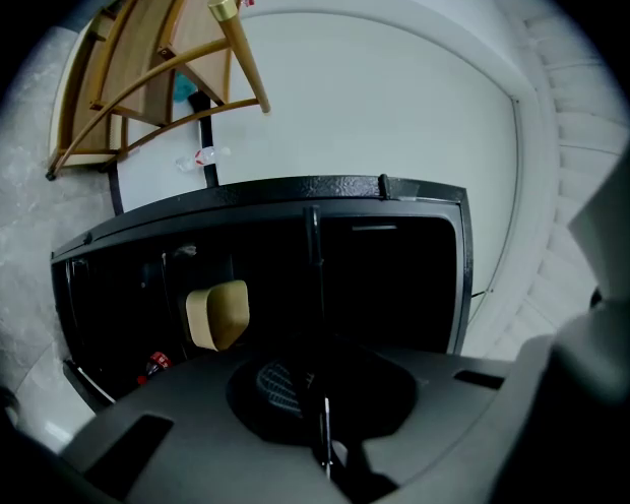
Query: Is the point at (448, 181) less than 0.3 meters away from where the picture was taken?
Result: No.
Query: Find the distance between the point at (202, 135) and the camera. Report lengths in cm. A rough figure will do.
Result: 53 centimeters.
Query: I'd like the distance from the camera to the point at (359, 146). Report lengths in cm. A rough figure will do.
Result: 56 centimeters.
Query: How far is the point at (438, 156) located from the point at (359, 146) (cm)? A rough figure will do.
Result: 44 centimeters.
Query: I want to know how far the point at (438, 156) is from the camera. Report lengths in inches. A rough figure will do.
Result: 23 inches.
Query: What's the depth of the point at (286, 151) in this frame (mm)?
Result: 547 millimeters.
